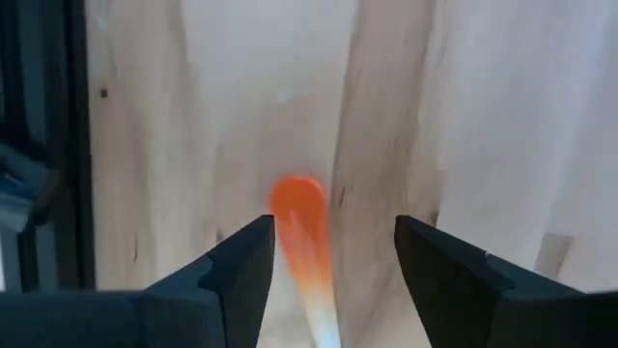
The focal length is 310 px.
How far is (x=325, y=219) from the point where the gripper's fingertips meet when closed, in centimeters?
1.6

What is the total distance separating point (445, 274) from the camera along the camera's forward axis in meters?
0.076

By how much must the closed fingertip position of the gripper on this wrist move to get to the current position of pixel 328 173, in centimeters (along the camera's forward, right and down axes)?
(1.1, -0.3, -2.0)

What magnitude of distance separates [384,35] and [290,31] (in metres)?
0.034

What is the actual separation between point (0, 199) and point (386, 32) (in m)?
0.142

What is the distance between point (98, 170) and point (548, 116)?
174 millimetres

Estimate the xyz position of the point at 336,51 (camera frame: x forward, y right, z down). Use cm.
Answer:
(11.2, 0.9, -4.5)

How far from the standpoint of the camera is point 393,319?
0.134m

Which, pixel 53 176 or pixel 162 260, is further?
pixel 162 260

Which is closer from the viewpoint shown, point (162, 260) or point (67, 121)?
point (67, 121)

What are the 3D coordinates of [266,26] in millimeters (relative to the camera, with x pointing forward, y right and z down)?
(111, -16, -54)

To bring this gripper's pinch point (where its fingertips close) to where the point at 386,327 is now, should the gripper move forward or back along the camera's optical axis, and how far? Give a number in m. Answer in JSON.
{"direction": "forward", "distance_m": 0.026}

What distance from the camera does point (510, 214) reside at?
4.85 inches

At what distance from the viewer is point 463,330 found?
0.228 ft

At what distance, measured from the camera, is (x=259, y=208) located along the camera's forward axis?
0.408 feet

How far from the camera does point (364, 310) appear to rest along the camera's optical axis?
0.439 feet

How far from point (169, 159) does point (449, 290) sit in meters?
0.105

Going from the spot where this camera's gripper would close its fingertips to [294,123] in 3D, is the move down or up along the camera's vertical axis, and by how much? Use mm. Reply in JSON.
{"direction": "up", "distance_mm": 39}

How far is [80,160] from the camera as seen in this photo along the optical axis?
115 mm

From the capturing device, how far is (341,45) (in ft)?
0.366

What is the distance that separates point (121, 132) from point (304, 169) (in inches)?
2.83

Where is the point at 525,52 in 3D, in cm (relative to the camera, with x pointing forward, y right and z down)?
(11.1, 7.7, -4.4)

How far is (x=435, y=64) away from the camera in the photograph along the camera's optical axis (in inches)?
4.41

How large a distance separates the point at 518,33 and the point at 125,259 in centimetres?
17.5
